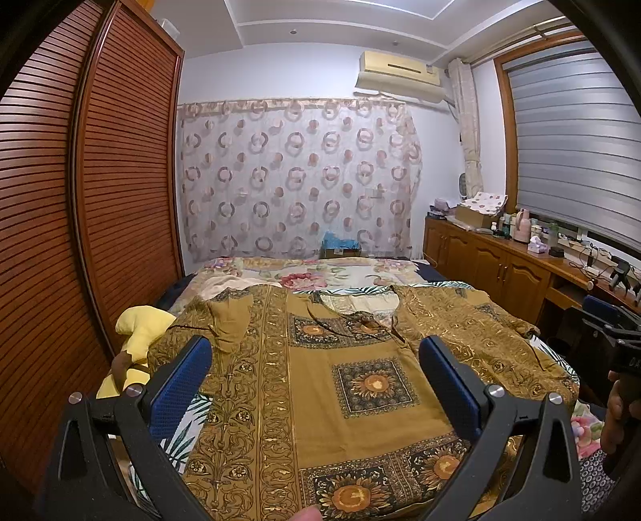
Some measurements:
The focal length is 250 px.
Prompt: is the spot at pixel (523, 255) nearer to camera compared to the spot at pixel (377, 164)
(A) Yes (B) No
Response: (A)

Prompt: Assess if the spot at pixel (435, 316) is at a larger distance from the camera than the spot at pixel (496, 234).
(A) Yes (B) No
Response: (B)

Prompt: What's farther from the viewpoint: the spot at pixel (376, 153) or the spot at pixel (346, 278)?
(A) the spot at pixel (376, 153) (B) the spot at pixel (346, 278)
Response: (A)

